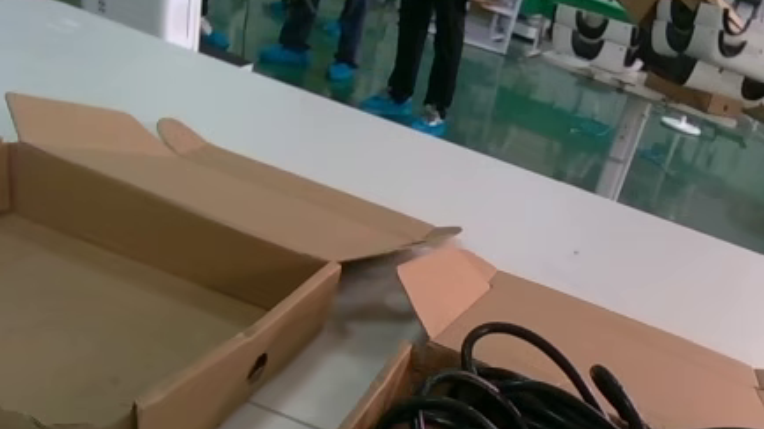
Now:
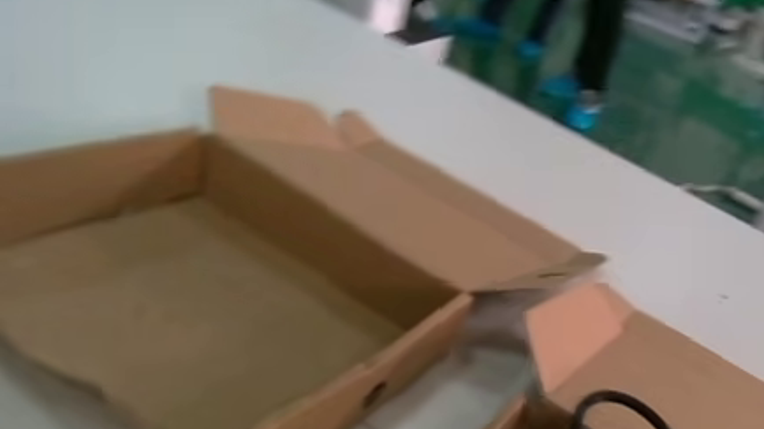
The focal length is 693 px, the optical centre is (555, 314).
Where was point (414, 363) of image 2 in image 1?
[292, 335]
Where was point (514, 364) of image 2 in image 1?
[392, 330]
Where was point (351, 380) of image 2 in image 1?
[233, 348]
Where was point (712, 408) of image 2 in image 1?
[586, 339]
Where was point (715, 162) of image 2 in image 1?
[542, 163]
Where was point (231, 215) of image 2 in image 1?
[56, 227]
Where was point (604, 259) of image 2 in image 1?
[459, 230]
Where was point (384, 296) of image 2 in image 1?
[246, 282]
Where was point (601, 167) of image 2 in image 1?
[438, 154]
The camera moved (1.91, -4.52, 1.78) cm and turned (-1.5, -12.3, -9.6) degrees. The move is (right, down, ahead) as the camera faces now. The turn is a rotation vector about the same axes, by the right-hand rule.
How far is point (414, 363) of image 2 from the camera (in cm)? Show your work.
Match in image 1: (292, 335)
Lens distortion: small
Corrected for the turn = (292, 335) rotated by (1.5, 12.3, 9.6) degrees = (453, 287)
Parallax in y = 287 - 363 = -76 px
Pixels from centre = 287 - 314 = -27 px
Depth = (focal length * move down - pixels from centre * move ahead) / parallax = (693 * (-4.52) - (-27) * 1.78) / (-76) = (-3132.36 - (-48.06)) / (-76) = -3084.3 / (-76) = 40.6 cm
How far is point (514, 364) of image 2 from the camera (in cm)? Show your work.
Match in image 1: (392, 330)
Lens distortion: small
Corrected for the turn = (392, 330) rotated by (1.5, 12.3, 9.6) degrees = (544, 297)
Parallax in y = 297 - 364 = -67 px
Pixels from centre = 297 - 314 = -17 px
Depth = (focal length * move down - pixels from centre * move ahead) / parallax = (693 * (-4.52) - (-17) * 1.78) / (-67) = (-3132.36 - (-30.26)) / (-67) = -3102.1 / (-67) = 46.3 cm
